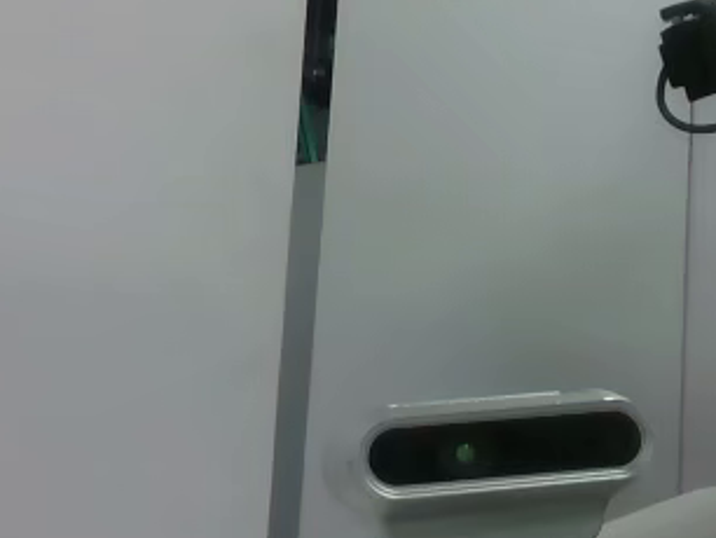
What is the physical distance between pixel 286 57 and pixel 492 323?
2.304ft

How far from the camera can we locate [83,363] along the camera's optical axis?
2.745ft

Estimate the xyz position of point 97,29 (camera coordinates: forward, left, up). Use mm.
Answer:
(877, 159, 147)

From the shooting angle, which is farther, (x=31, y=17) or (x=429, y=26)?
(x=429, y=26)

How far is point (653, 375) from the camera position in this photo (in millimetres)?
1554

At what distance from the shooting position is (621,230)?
1.58 meters

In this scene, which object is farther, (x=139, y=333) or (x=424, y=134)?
(x=424, y=134)

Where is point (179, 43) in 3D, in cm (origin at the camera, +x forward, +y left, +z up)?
(88.3, 11.0, 14.0)

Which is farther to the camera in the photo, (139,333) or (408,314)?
(408,314)

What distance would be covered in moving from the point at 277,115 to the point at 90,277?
0.498 ft

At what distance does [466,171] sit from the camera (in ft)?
5.14

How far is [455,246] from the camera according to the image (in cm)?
155.0

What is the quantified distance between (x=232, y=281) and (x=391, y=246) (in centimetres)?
69.4

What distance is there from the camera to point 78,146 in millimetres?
861

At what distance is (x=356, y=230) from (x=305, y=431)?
8.86 inches

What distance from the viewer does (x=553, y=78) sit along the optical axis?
62.91 inches

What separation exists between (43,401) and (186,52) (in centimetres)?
23.0

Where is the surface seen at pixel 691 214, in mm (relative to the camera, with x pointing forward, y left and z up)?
(1595, -374, 62)

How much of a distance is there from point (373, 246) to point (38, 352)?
2.419 ft

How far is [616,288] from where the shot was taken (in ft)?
5.14

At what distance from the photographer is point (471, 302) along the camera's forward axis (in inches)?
60.66
